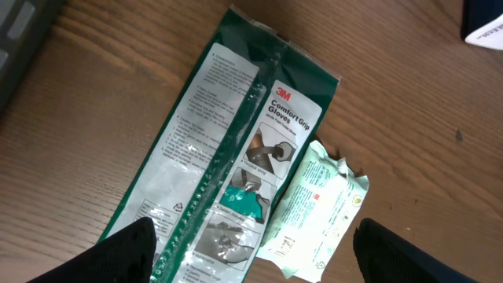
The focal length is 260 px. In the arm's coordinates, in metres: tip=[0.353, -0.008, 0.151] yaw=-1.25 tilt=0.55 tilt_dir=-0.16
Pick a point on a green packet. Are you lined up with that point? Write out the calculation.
Green packet: at (222, 159)
Going straight down, the gripper lands at: (208, 181)
Error right in the image ≈ 0.012 m
Error up in the image ≈ 0.020 m
Image right, in the arm's axes = (cos(yaw), sin(yaw)) = (cos(-1.25), sin(-1.25)) = (0.315, -0.949)
Image up, in the arm's axes = (-sin(yaw), cos(yaw)) = (0.949, 0.315)
Move = error right × image right + error up × image up = 0.012 × (0.315, -0.949) + 0.020 × (0.949, 0.315) = (0.023, -0.005) m
Target = tip + move = (0.353, -0.008) + (0.023, -0.005) = (0.376, -0.013) m
Length of the move = √(0.023² + (-0.005)²) = 0.024 m
Lined up (within 0.02 m)? 0.024 ≥ 0.02, so no
